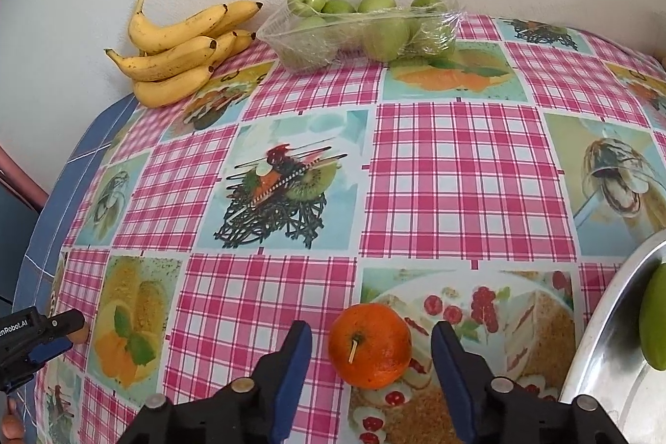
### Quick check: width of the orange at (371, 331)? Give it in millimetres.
34 millimeters

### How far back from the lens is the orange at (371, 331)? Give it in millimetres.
115 millimeters

